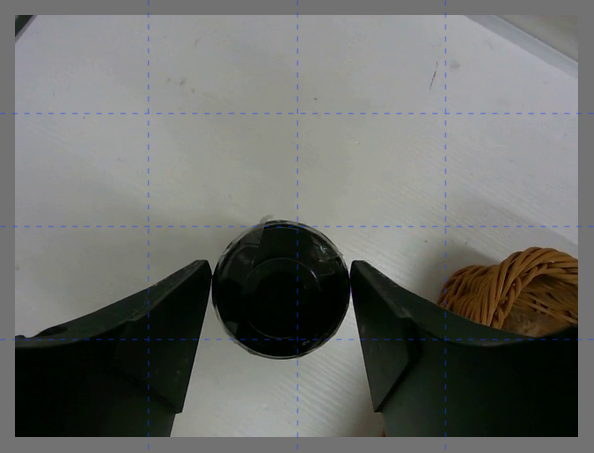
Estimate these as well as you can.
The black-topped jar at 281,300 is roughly 5.7 cm across.
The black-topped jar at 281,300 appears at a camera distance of 13.6 cm.
